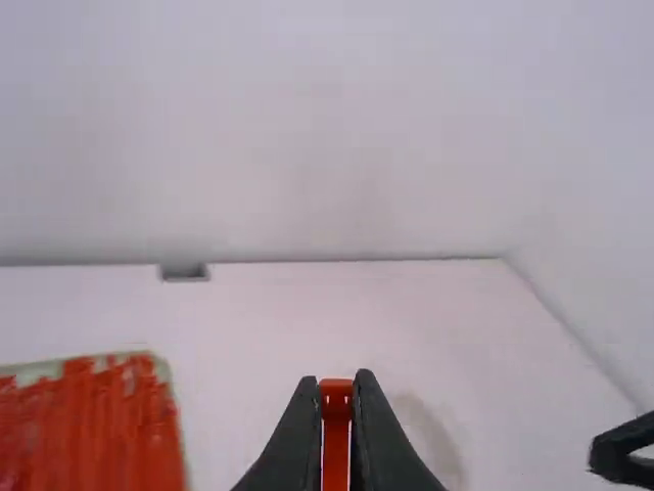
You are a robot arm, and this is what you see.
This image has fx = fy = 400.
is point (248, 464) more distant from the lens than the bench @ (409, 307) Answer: No
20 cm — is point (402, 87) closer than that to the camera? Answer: No
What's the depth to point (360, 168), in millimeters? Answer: That's 593 mm.
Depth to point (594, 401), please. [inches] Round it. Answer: Roughly 29 in from the viewpoint.
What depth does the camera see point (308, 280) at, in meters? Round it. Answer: The depth is 0.63 m.
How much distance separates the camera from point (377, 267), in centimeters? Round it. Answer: Depth: 74 cm.
